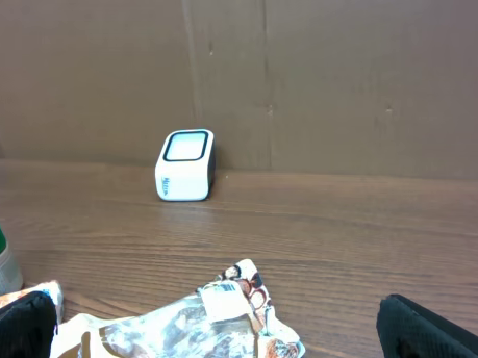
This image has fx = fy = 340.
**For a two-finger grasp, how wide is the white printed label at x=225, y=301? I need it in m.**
0.037 meters.

